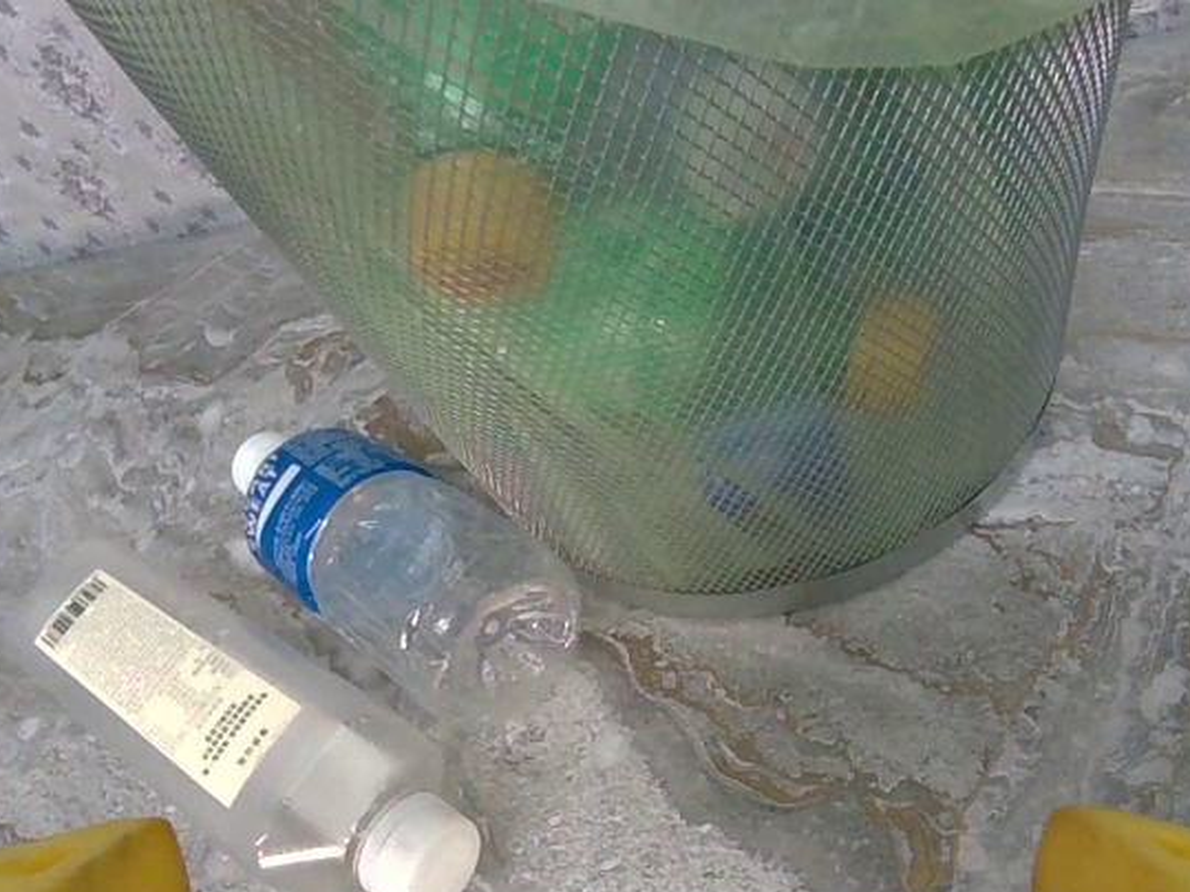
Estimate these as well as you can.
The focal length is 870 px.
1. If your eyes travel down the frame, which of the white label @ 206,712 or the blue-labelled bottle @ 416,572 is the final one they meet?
The white label
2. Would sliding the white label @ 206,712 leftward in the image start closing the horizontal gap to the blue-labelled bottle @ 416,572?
No
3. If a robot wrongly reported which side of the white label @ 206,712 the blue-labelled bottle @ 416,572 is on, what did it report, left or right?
Left
